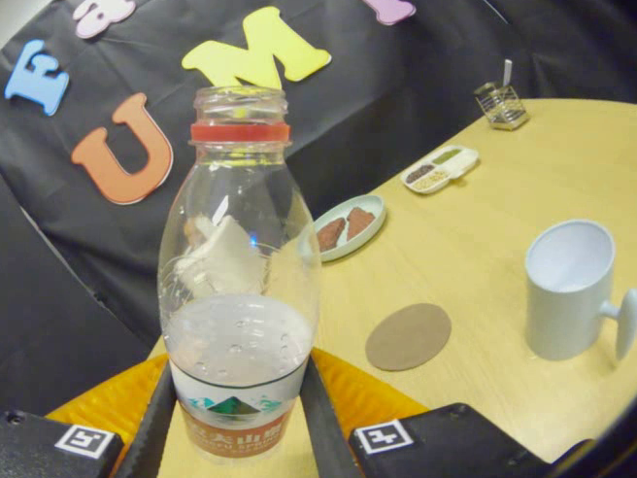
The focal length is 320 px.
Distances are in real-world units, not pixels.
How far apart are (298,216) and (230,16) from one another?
0.928 meters

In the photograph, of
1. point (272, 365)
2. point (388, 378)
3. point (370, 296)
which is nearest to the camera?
point (272, 365)

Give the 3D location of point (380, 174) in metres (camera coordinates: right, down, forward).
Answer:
(0.168, -0.190, 0.816)

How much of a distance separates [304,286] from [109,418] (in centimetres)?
8.3

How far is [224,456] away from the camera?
120mm

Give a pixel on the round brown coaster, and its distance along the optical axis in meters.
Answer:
[408, 337], 0.335 meters

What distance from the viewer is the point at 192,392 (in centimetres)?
9.9

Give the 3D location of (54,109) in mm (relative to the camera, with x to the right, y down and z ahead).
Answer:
(-766, -466, 638)

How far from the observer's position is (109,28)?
611 millimetres

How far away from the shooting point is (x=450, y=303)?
1.136 feet

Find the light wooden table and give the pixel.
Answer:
(478, 276)

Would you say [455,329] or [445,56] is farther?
[445,56]

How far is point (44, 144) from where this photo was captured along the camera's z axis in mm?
651

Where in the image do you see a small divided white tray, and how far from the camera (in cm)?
[440, 168], 62.7 cm

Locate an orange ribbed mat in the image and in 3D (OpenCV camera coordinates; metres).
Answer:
[371, 389], at (0.023, 0.064, 0.107)

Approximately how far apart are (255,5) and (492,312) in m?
0.974

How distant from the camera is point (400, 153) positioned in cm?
80.9

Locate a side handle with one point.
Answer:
[629, 323]

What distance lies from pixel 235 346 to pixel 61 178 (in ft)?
3.079

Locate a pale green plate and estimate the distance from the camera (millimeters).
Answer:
(350, 226), 607 millimeters

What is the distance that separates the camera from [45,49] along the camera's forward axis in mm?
581

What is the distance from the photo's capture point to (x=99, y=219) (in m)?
0.716

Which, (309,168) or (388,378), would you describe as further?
(309,168)
